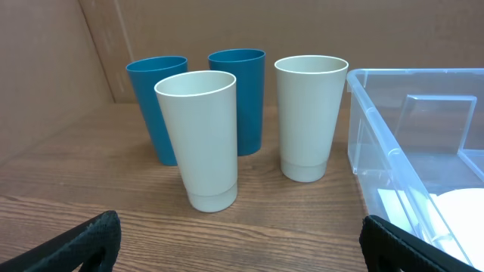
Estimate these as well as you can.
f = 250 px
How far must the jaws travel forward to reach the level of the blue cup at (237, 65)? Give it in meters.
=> 0.286 m.
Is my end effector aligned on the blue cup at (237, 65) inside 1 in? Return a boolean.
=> True
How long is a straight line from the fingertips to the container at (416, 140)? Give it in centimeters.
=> 42.5 cm.
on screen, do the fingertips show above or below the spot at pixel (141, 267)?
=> Above.
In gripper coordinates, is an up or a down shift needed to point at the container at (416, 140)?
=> Down.
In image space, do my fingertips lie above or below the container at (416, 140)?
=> Below.
